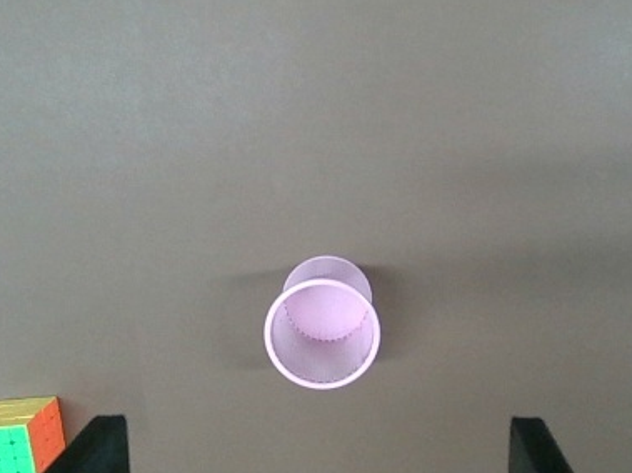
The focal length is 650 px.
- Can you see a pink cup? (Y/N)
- Y
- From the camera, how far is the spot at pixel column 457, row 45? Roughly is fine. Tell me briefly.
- Depth: 0.55 m.
